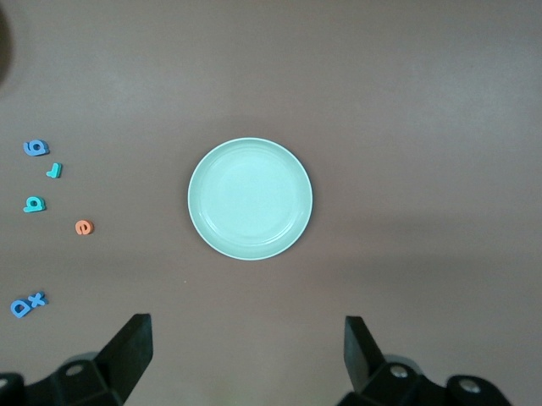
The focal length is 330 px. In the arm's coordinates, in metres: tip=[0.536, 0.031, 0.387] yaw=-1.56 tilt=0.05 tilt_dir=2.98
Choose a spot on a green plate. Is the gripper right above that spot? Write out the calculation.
Green plate: at (249, 189)
Going straight down, the gripper lands at: (266, 202)
Error right in the picture ≈ -0.027 m
Error up in the picture ≈ 0.022 m
Picture right, in the arm's axes = (cos(yaw), sin(yaw)) = (cos(-1.56), sin(-1.56)) = (0.011, -1.000)
Picture up, in the arm's axes = (-sin(yaw), cos(yaw)) = (1.000, 0.011)
Move = error right × picture right + error up × picture up = -0.027 × (0.011, -1.000) + 0.022 × (1.000, 0.011) = (0.022, 0.027) m
Goal = tip + move = (0.536, 0.031) + (0.022, 0.027) = (0.558, 0.058) m
Length of the move = √(0.022² + 0.027²) = 0.035 m
Lined up (within 0.02 m)? 0.035 ≥ 0.02, so no
